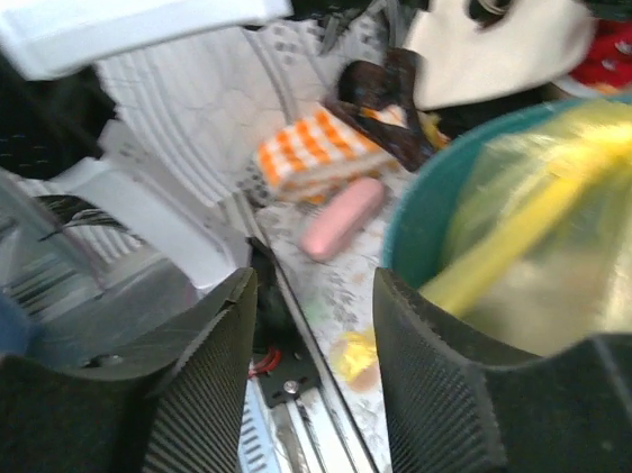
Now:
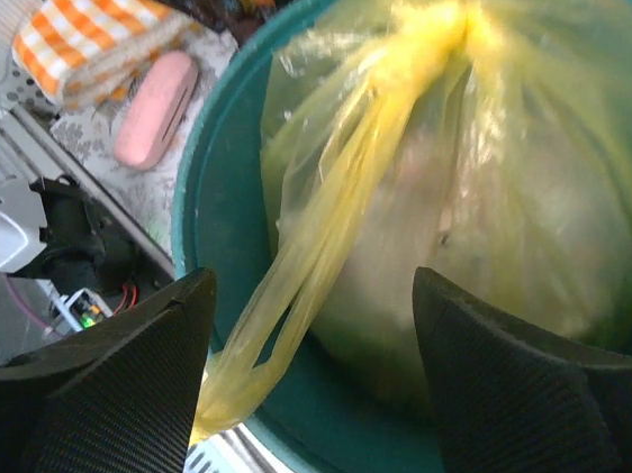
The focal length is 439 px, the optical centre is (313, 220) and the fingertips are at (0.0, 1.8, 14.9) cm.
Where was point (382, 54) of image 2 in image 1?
[566, 152]
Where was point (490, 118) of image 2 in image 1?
out of view
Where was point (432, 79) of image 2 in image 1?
[602, 172]
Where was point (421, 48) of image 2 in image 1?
[597, 151]
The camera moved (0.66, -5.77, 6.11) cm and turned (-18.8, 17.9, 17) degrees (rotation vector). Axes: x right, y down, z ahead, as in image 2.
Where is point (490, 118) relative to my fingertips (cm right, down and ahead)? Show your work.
Match in image 1: out of view, so can't triangulate
Depth by eye ≈ 17.4 cm
Right of the camera = (x - centre x) · depth / focal length = (490 - 313) · 17.4 / 439 = 7.0 cm
Down from the camera = (y - centre y) · depth / focal length = (118 - 220) · 17.4 / 439 = -4.0 cm
From the fingertips = (right, down, depth) - fingertips = (7.0, -4.0, 17.4) - (0.0, 1.8, 14.9) = (7.0, -5.8, 2.5) cm
Would the fingertips close on that exact spot? no
